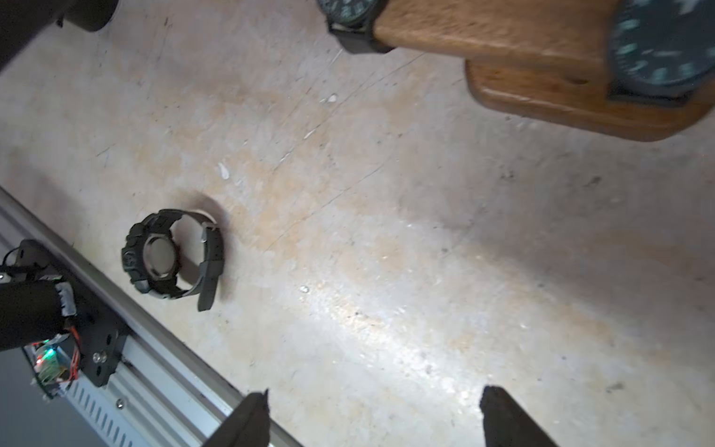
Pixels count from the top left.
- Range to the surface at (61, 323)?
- 13.6in
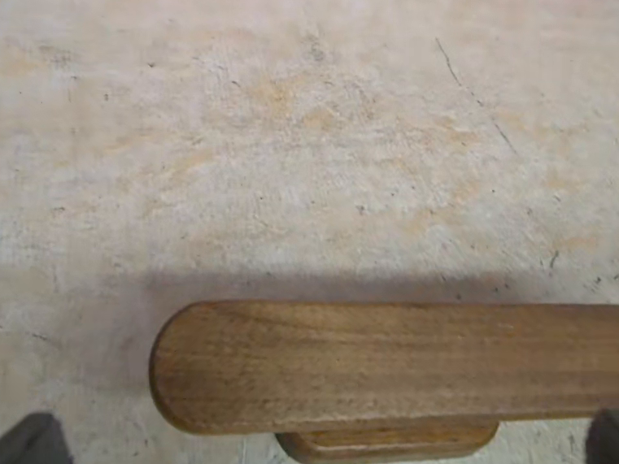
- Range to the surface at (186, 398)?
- 9.0in
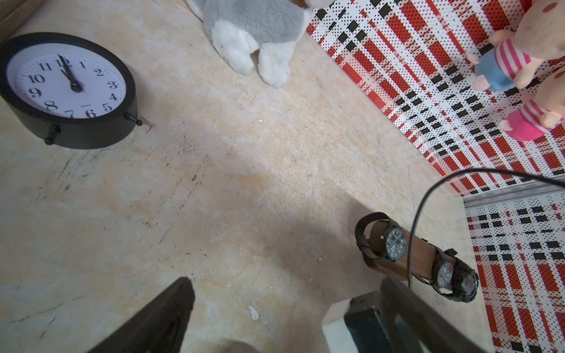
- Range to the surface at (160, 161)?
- 8.7in
